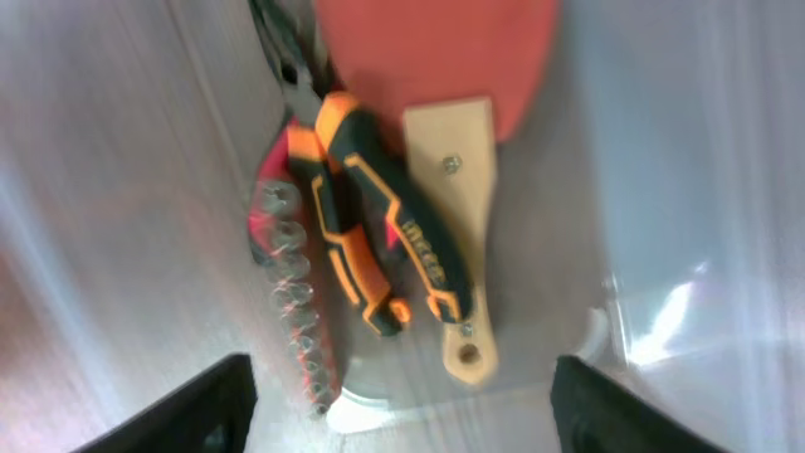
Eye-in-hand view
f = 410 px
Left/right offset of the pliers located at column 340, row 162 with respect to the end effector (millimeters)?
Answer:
It's 24 millimeters to the left.
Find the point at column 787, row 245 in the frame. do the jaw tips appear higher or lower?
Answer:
In the frame, the jaw tips appear lower than the point at column 787, row 245.
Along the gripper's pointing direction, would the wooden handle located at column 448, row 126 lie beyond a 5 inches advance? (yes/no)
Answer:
no
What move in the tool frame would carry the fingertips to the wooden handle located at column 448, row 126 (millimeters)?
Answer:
Move 20 millimeters to the right, 38 millimeters up and 99 millimeters forward.
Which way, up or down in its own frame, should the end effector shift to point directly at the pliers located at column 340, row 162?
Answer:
In the end effector's frame, the vertical direction toward the pliers located at column 340, row 162 is up.
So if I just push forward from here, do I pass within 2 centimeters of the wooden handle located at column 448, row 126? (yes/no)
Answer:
no
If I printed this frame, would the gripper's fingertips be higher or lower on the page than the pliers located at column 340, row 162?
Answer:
In the frame, the gripper's fingertips appear lower than the pliers located at column 340, row 162.
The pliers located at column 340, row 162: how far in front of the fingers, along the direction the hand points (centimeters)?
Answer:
The pliers located at column 340, row 162 is 9 centimeters ahead.
